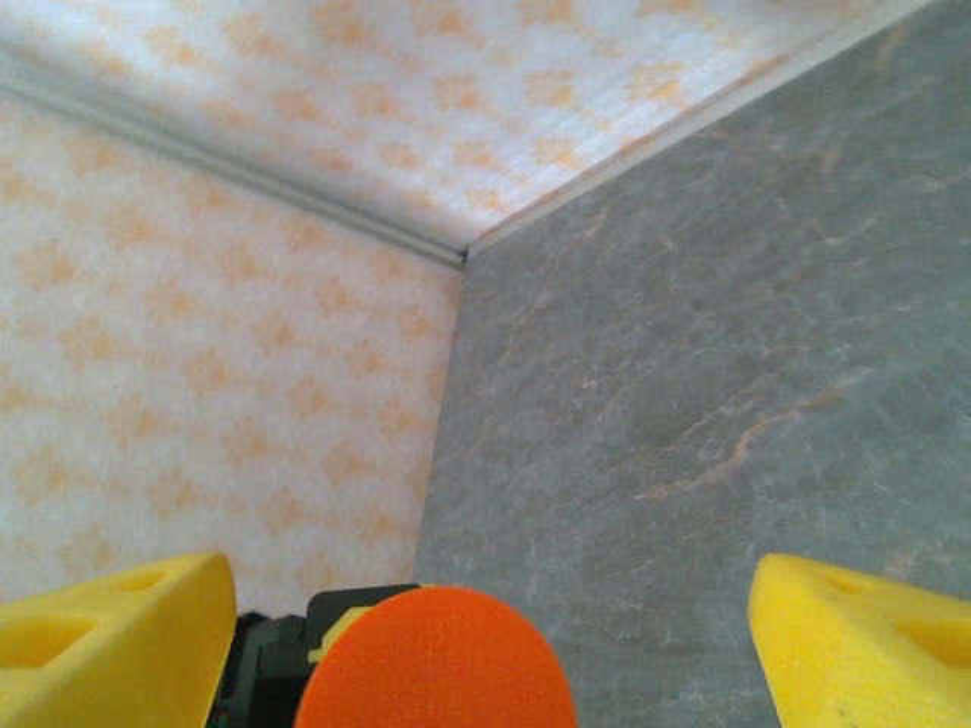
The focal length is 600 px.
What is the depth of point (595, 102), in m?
0.56
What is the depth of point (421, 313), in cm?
87.3
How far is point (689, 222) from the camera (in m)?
0.49
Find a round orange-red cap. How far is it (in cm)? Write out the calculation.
Pixel: (440, 655)
Endpoints: (323, 657), (556, 657)
Span in the image = 556 − 323 = 233 px
True span ≈ 4.4 cm
Depth = focal length × true span ÷ span in the image = 600 × 4.4 ÷ 233 = 11.3 cm
